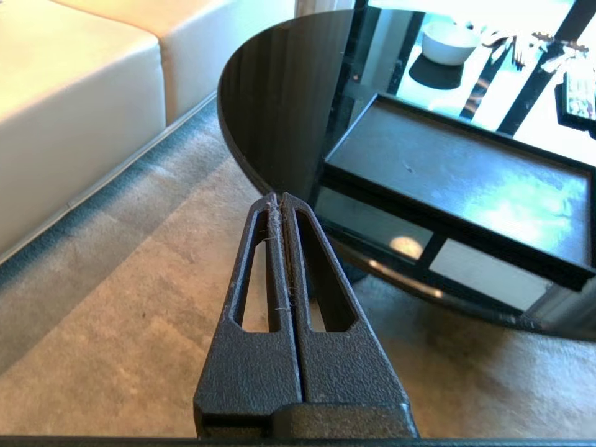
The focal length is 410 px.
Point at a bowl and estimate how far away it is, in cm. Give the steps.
Position in the image: (449, 42)
Opposite edges: (422, 37), (473, 50)
Size in pixels = √((473 - 422)² + (50 - 37)²) = 53 px
Real size ≈ 10.4 cm
Distance from the camera = focal length × real size / size in pixels = 410 × 10.4 / 53 = 80.5 cm
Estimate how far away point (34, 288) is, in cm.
95.3
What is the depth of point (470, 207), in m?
0.547
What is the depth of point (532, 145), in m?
0.644
